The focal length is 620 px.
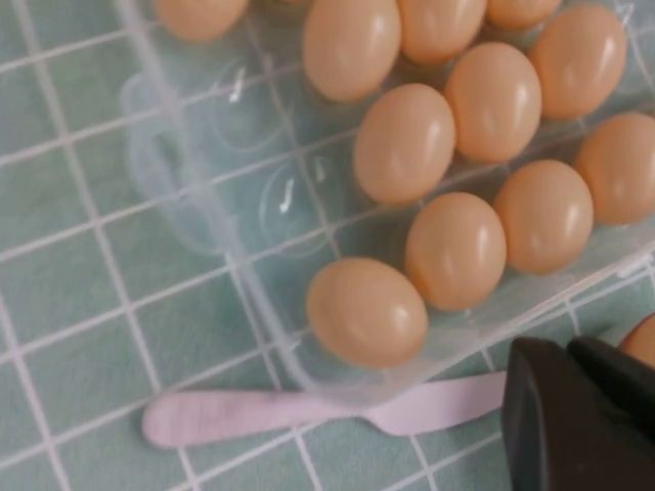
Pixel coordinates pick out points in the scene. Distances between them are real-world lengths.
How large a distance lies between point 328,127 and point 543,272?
11.7cm

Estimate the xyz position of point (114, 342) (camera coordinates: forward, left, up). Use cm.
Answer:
(27.1, 9.3, -3.9)

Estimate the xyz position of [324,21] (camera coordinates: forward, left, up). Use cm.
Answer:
(25.8, 0.2, 9.5)

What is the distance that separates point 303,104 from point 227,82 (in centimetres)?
3.6

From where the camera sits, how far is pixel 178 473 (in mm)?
270

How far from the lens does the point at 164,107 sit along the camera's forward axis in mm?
284

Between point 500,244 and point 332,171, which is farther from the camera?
point 332,171

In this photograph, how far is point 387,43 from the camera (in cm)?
25.9

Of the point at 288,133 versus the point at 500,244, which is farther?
the point at 288,133

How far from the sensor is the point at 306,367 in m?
0.278

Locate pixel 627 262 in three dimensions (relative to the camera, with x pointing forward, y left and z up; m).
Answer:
(0.307, -0.146, -0.005)

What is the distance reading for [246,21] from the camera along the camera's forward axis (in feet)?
0.966

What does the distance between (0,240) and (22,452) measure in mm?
90

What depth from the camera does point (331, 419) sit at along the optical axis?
0.921 feet

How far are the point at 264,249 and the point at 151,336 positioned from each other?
6.2 cm

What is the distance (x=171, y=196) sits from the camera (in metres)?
0.280

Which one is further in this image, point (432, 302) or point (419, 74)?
point (419, 74)

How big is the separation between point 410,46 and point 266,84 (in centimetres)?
6.8

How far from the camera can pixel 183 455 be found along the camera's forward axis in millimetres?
271

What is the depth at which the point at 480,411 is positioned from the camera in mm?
284

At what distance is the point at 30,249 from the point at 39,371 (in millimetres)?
52
